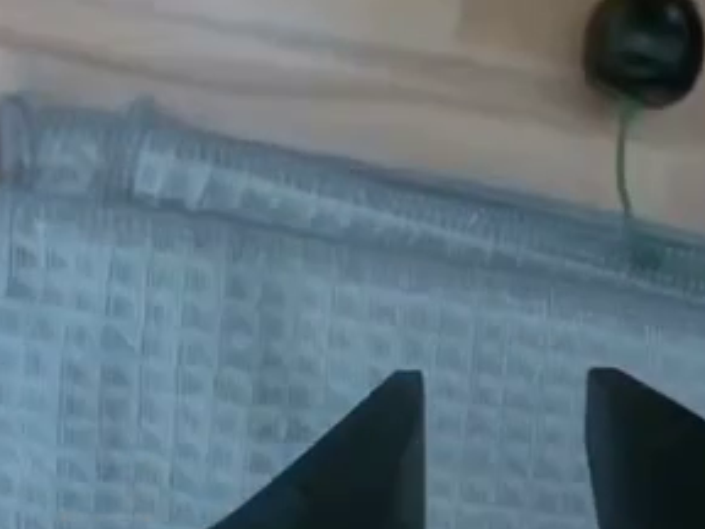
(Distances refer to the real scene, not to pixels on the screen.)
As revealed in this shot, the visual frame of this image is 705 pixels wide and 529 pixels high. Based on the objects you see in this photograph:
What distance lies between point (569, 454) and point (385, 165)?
6.8 cm

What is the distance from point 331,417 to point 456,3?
0.286 feet

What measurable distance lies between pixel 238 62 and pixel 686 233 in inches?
3.84

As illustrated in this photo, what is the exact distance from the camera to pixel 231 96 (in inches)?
6.48

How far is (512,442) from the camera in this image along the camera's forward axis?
5.99 inches

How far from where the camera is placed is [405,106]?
0.16 metres

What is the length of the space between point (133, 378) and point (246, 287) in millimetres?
28

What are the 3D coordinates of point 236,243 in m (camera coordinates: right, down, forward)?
(-0.022, -0.004, 0.155)

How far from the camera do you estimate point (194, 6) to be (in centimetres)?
16.4

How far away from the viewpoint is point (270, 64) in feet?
0.54

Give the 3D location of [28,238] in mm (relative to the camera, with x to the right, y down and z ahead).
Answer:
(-61, -5, 157)

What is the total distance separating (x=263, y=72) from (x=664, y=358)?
0.10 metres

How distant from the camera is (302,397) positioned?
0.15 meters

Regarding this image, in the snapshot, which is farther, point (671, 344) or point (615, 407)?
point (671, 344)

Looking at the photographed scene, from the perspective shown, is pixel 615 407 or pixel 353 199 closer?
pixel 615 407

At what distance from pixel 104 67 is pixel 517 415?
10.8cm

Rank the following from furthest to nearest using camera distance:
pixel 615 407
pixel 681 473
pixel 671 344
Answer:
1. pixel 671 344
2. pixel 615 407
3. pixel 681 473

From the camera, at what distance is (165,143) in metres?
0.16

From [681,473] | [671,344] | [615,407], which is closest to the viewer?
[681,473]

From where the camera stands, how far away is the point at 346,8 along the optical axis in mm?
163

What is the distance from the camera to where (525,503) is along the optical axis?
0.15m

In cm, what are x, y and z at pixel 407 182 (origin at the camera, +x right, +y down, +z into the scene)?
(1.1, -1.6, 15.8)
